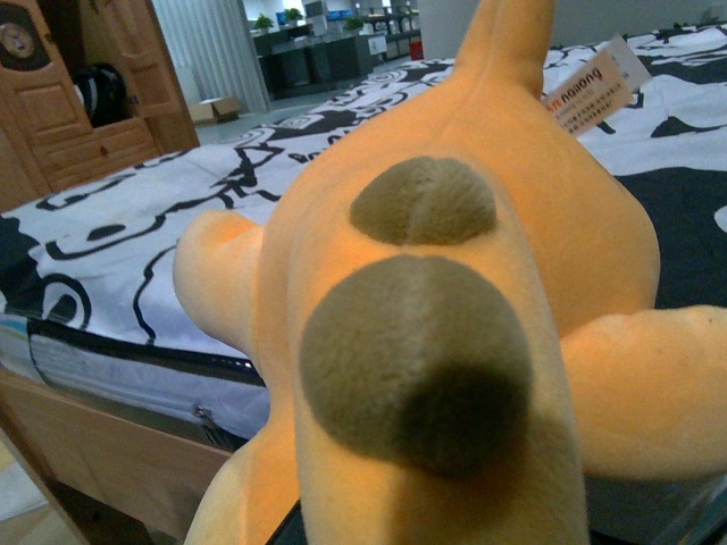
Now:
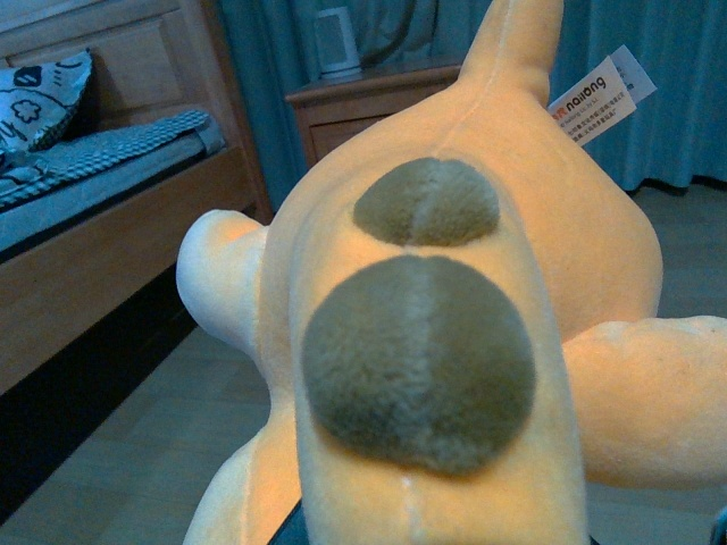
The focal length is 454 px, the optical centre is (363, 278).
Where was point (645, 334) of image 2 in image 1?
on the gripper
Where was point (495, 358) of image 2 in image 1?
on the gripper
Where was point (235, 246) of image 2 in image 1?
moved
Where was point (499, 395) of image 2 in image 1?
on the gripper
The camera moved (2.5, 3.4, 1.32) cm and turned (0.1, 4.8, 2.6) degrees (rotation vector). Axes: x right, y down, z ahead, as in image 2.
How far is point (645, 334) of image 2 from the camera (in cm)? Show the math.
In image 1: it moves with the camera, so can't triangulate
Depth by eye ≈ 10.6 cm
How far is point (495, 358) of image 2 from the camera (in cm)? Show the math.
In image 1: it moves with the camera, so can't triangulate
Depth by eye ≈ 6.5 cm
